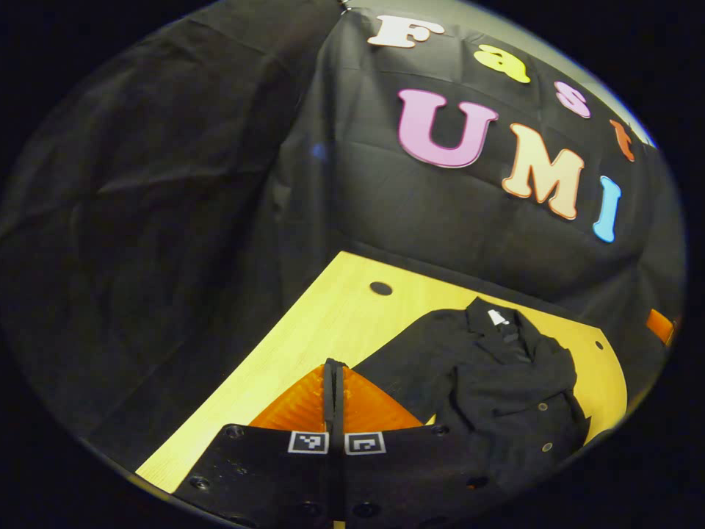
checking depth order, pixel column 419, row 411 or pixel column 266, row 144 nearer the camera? pixel column 419, row 411
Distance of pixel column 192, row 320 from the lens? around 0.417 m
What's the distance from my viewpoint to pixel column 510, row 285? around 0.721 m
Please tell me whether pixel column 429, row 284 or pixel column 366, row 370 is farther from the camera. pixel column 429, row 284
